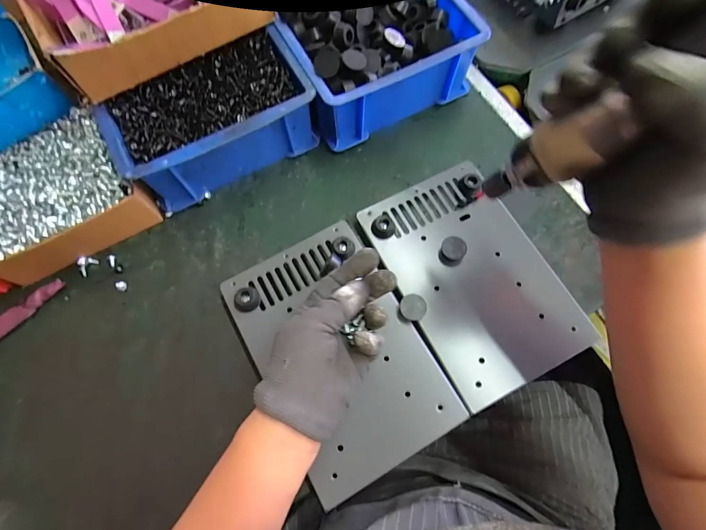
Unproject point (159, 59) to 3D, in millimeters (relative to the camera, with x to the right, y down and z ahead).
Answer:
(-191, -202, 365)

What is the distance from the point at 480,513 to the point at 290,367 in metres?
0.266

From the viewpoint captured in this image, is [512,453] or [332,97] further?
[512,453]

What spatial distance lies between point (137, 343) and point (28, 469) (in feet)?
0.456

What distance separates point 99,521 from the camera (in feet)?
1.073

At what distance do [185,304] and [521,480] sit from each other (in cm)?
44.9

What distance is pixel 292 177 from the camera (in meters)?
0.438

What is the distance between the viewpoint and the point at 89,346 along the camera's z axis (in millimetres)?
375

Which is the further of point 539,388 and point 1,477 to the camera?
point 539,388

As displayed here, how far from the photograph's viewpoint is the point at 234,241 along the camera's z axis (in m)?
0.412

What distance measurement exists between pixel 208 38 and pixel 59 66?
13.5 cm

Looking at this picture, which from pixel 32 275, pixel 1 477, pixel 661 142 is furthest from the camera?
pixel 32 275

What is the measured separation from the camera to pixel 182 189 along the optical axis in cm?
39.7

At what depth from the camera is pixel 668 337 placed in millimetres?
225

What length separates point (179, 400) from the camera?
0.367 m

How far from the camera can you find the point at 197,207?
425mm

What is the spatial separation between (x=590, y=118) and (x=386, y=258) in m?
0.227

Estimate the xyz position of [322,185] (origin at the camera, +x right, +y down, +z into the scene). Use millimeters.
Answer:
(-36, -93, 434)

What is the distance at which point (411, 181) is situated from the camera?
435 mm

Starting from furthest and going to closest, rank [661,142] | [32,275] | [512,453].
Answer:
[512,453], [32,275], [661,142]

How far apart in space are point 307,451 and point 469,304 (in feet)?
0.671

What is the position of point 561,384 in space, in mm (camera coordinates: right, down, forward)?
(287, 164, 509)

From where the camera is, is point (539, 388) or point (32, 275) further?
point (539, 388)
